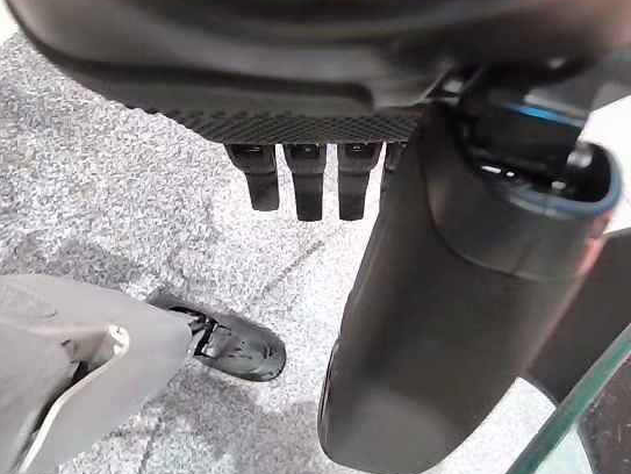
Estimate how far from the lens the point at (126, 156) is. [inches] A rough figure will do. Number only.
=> 20
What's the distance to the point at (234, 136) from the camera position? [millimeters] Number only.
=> 100
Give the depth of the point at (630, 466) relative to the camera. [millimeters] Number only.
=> 161
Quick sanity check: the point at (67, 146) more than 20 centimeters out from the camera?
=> Yes.
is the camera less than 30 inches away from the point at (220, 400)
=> Yes.
